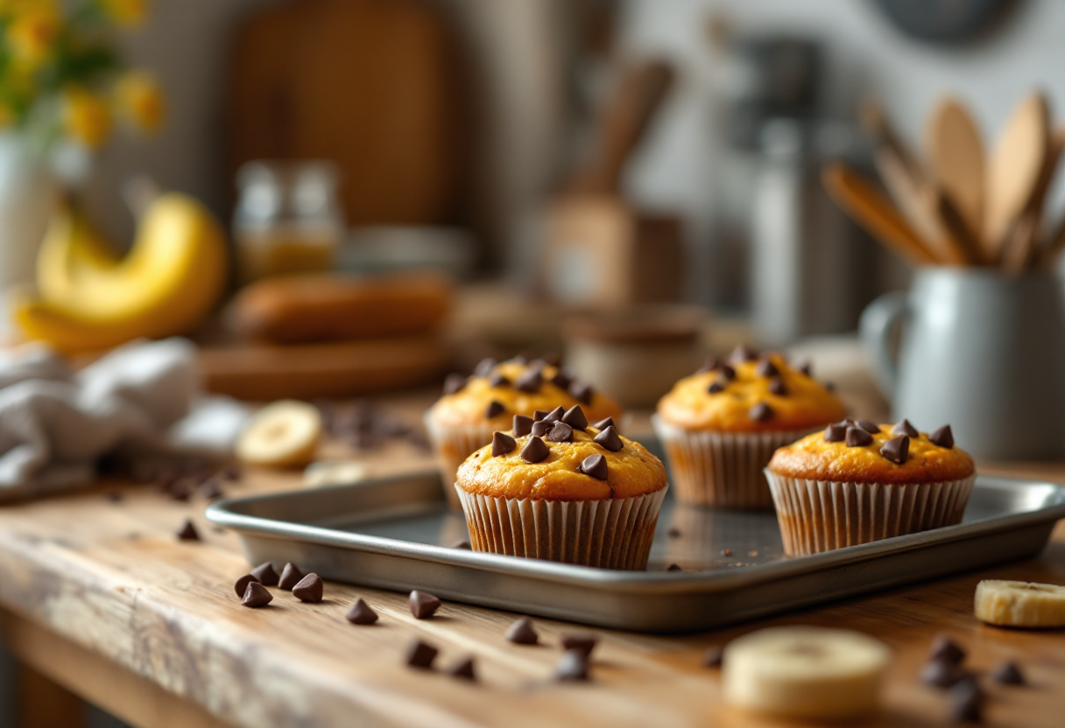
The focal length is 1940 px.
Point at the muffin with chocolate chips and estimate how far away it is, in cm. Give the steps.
Location: (868, 486)
Opposite edges: (774, 498), (975, 468)
Size in pixels = sqrt((975 - 774)**2 + (498 - 468)**2) = 203 px
Physical size ~ 7.1 cm
Depth = focal length * physical size / size in pixels = 1940 * 7.1 / 203 = 67.9 cm
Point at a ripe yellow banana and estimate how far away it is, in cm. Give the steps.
Location: (129, 282)
Opposite edges: (20, 325), (222, 244)
Size in pixels = sqrt((222 - 20)**2 + (325 - 244)**2) = 218 px
Physical size ~ 13.9 cm
Depth = focal length * physical size / size in pixels = 1940 * 13.9 / 218 = 123.7 cm
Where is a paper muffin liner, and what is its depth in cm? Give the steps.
Location: (862, 511)
Opposite edges: (777, 517), (966, 502)
Size in pixels = sqrt((966 - 777)**2 + (517 - 502)**2) = 190 px
Physical size ~ 6.7 cm
Depth = focal length * physical size / size in pixels = 1940 * 6.7 / 190 = 68.4 cm
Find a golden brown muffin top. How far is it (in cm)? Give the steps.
Location: (873, 456)
Opposite edges: (773, 456), (971, 458)
Size in pixels = sqrt((971 - 773)**2 + (458 - 456)**2) = 198 px
Physical size ~ 6.9 cm
Depth = focal length * physical size / size in pixels = 1940 * 6.9 / 198 = 67.6 cm
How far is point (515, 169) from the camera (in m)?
1.664
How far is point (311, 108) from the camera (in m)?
1.571
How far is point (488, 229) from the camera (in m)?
1.703
